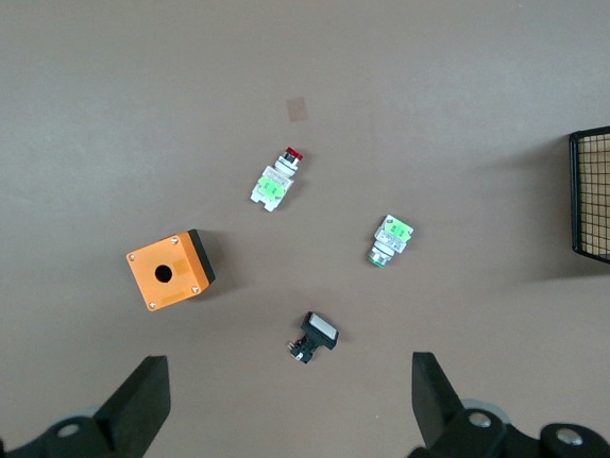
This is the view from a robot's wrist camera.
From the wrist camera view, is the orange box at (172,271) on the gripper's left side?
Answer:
yes
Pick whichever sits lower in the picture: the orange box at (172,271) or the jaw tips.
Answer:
In the picture, the jaw tips appear lower than the orange box at (172,271).
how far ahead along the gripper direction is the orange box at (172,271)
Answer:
Roughly 13 in ahead of the tips.
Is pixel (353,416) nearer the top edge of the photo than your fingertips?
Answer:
No.
